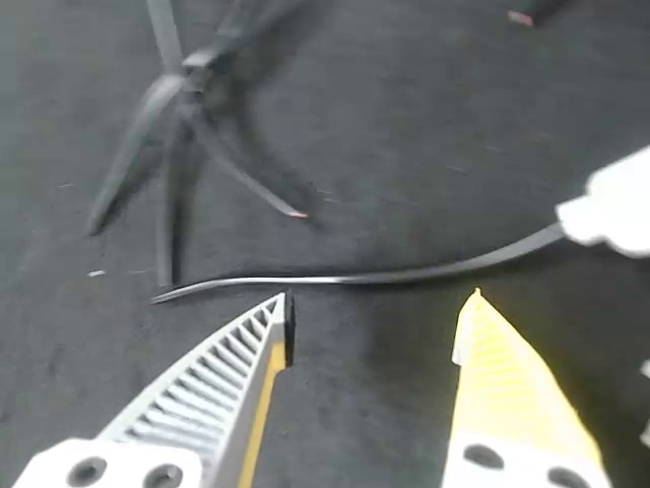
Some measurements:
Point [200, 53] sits 7 in from the camera.
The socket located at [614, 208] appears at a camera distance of 4 in.
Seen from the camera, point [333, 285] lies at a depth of 6 in.
